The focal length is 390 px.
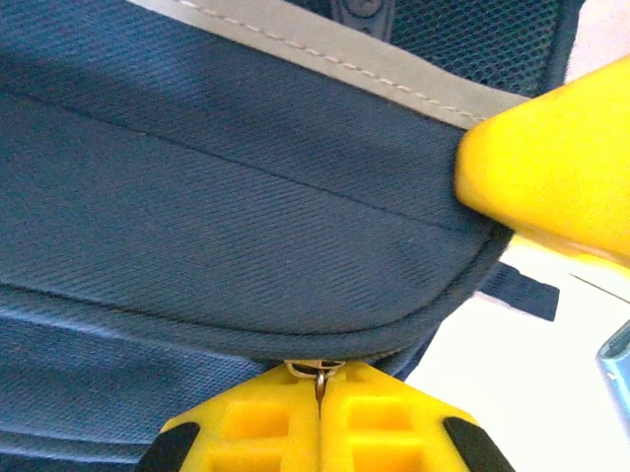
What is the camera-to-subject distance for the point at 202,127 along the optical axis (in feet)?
0.239

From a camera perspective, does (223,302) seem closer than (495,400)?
Yes

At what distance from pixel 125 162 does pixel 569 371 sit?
32.1 centimetres

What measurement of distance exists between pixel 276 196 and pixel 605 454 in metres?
0.354

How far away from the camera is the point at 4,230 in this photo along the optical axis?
64 millimetres

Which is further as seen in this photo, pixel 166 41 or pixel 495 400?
pixel 495 400

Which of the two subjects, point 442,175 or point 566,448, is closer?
point 442,175

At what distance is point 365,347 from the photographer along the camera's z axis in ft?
0.230

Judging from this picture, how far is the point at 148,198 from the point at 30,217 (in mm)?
19

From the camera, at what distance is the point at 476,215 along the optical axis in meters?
0.081

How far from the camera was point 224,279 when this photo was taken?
7.2 cm

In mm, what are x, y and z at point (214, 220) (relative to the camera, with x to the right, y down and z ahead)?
(-19, -3, 73)

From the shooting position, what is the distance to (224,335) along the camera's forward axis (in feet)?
0.226

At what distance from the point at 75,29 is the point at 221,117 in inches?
1.09

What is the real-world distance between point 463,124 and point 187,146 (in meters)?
0.055

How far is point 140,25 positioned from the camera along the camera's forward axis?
0.225 ft

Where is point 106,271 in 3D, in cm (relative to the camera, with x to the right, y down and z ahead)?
(-3.6, 0.6, 6.6)

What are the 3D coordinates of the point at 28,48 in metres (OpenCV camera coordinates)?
(-0.049, -0.032, 0.065)

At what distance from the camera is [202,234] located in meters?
0.072

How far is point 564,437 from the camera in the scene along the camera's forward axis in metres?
0.273

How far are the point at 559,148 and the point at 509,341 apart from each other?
0.232 metres
